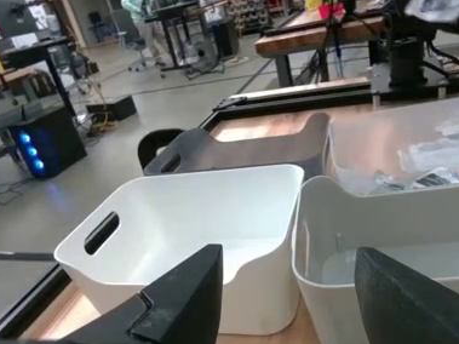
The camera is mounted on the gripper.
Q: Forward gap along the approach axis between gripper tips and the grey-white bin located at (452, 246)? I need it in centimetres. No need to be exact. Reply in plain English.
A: Ignoring sideways offset, the grey-white bin located at (452, 246) is ahead of the fingertips along the tool axis by 22 centimetres.
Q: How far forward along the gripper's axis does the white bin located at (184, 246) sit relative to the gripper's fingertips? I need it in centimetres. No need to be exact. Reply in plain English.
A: The forward distance from the fingertips along the gripper's axis to the white bin located at (184, 246) is 30 centimetres.
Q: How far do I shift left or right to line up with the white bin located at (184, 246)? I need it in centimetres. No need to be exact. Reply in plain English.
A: The left/right gap between the gripper fingers and the white bin located at (184, 246) measures 10 centimetres to the left.
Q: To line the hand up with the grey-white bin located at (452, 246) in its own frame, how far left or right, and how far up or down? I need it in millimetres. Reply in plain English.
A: In the tool frame, pointing the fingers straight at the grey-white bin located at (452, 246) calls for a shift of 159 millimetres to the right and 101 millimetres down.
